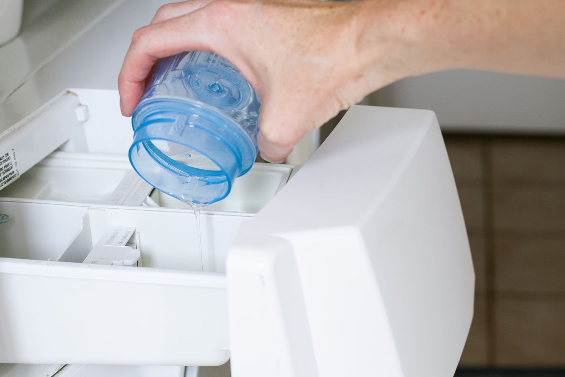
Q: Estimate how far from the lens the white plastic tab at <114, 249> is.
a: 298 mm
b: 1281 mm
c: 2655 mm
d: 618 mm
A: d
